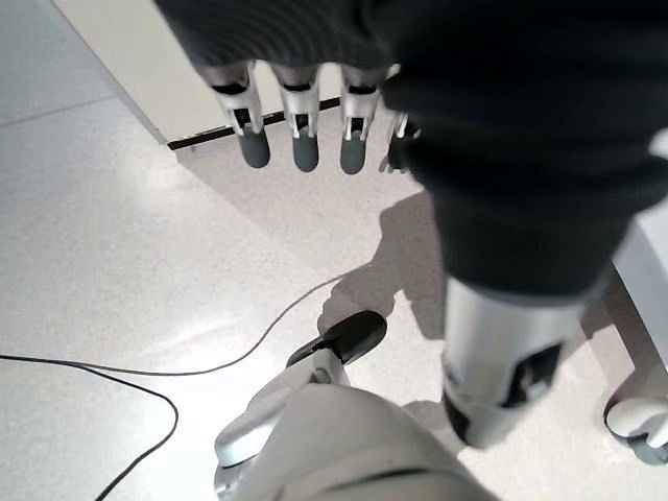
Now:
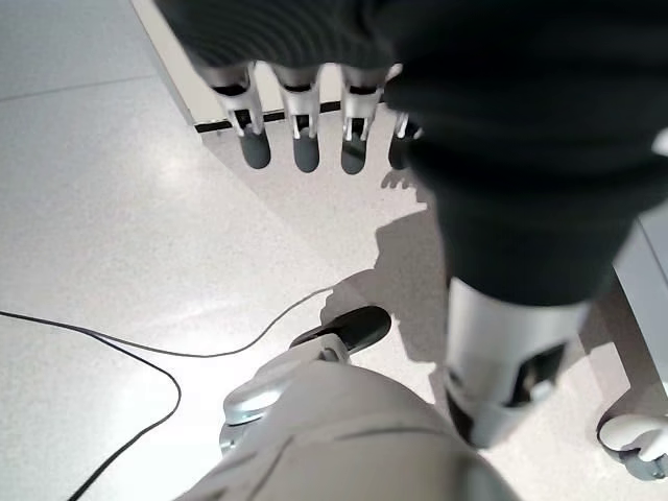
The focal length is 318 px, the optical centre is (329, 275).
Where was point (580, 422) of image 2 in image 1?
[586, 409]
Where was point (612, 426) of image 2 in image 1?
[618, 411]
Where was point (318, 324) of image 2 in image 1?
[312, 337]
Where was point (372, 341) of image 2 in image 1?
[368, 348]
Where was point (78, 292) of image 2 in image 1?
[66, 327]
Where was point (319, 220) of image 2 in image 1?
[305, 229]
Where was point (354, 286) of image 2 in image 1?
[346, 293]
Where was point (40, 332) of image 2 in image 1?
[32, 371]
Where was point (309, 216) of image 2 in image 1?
[293, 226]
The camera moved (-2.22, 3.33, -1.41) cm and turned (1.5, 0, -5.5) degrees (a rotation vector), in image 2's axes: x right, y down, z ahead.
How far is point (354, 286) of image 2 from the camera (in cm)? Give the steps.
Match in image 1: (346, 293)
Lens distortion: small
With the camera's turn undone = (346, 293) rotated by (-1.5, 0, 5.5) degrees = (344, 303)
Shift in y = 303 − 286 = 17 px
Pixels from centre = 303 − 275 = 28 px
Depth = (focal length × move down − pixels from centre × move ahead) ÷ shift = (318 × 3.33 − 28 × (-1.41)) ÷ 17 = (1058.94 − (-39.48)) ÷ 17 = 1098.42 ÷ 17 = 64.6 cm
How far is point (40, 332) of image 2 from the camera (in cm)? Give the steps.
Match in image 1: (32, 371)
Lens distortion: small
With the camera's turn undone = (32, 371) rotated by (-1.5, 0, 5.5) degrees = (22, 351)
Shift in y = 351 − 332 = 19 px
Pixels from centre = 351 − 275 = 76 px
Depth = (focal length × move down − pixels from centre × move ahead) ÷ shift = (318 × 3.33 − 76 × (-1.41)) ÷ 19 = (1058.94 − (-107.16)) ÷ 19 = 1166.1 ÷ 19 = 61.4 cm
